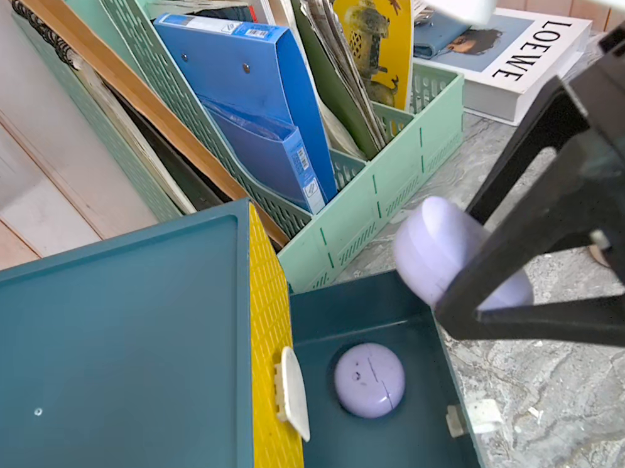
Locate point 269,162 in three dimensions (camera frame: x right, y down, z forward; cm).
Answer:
(-4.0, -6.0, 39.6)

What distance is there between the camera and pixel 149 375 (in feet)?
0.565

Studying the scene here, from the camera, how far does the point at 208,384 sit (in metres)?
0.162

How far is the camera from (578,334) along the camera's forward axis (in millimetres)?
134

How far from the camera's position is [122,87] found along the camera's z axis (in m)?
0.252

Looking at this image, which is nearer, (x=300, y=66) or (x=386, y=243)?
(x=300, y=66)

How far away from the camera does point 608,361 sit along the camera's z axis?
334 millimetres

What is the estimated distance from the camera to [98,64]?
236 millimetres

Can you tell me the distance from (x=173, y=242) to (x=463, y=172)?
388mm

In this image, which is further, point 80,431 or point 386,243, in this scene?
point 386,243

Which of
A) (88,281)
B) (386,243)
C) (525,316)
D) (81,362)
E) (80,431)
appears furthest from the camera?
(386,243)

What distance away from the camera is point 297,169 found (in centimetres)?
37.5

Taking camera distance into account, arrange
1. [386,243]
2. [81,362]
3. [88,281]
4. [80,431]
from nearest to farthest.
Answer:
[80,431] < [81,362] < [88,281] < [386,243]

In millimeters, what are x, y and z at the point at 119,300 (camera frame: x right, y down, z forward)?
(-94, 31, 203)

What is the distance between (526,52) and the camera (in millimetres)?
551

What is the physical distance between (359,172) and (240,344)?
280 mm

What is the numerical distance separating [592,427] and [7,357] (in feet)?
1.259

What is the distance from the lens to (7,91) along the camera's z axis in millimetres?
425

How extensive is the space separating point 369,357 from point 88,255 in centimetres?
17.9

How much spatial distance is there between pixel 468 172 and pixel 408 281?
384mm

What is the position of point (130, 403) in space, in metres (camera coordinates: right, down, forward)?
(-0.074, 0.065, 0.167)

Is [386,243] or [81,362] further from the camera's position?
[386,243]

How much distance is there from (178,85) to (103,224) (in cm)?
20.4
